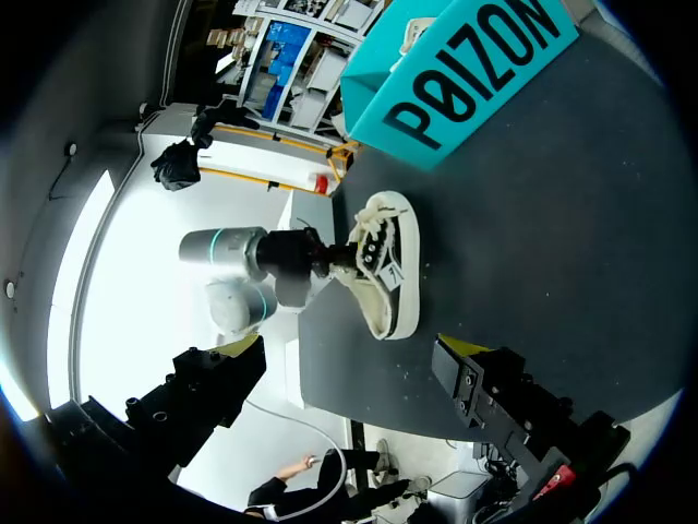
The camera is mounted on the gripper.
Question: How much more distant than the shoe at [387, 274] is the spot at [276, 86]? In centimeters, please. Return JSON.
Answer: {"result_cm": 137.2}

Question: the depth at the spot at [453, 292]? In centimeters, please. Return JSON.
Answer: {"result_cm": 28.6}

Question: Which is the closer of the two, the spot at [519, 236] or the spot at [374, 188]? Return JSON.
Answer: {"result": "spot at [519, 236]"}

Question: How far back from the lens is the spot at [196, 242]? In centimeters, please. Return JSON.
Answer: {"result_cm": 35.5}

Question: How far away from the viewer does the spot at [494, 197] sit? In centimeters, please. Return JSON.
Answer: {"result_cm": 24.2}

Question: What's the depth of the spot at [331, 314] in this frame? In centimeters, please. Return JSON.
Answer: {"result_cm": 63.1}

